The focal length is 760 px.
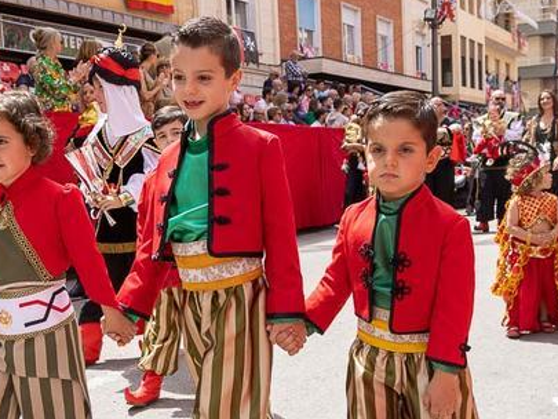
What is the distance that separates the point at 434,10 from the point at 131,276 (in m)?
17.5

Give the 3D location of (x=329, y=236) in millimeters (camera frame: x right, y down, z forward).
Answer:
(809, 437, 12177)

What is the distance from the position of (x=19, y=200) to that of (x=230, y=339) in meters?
0.93

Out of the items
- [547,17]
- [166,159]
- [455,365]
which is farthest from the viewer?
[547,17]

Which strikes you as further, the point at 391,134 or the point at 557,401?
the point at 557,401

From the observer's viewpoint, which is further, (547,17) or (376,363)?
(547,17)

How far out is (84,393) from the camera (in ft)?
8.95

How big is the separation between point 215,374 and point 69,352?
612 mm

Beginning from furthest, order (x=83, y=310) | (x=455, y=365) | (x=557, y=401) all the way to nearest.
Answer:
(x=83, y=310), (x=557, y=401), (x=455, y=365)

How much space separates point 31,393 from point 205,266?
792 millimetres

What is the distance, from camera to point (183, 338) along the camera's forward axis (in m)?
2.60

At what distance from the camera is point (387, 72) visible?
27.7 meters

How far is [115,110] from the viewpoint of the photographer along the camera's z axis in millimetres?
4880

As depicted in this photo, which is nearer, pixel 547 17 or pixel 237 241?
pixel 237 241

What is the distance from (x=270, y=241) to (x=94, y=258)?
0.66 meters

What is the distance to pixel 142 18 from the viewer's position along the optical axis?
17251mm

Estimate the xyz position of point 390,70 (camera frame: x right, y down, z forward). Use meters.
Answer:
(4.11, -5.09, 28.64)

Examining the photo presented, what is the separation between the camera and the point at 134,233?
16.6ft

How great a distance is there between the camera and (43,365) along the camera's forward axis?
2.61 meters

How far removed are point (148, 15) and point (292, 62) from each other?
12.4 feet

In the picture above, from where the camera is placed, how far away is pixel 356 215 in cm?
250

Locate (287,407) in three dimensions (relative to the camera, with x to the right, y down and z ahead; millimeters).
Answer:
(43, 1052, 3990)

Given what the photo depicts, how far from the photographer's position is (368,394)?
2.39 m
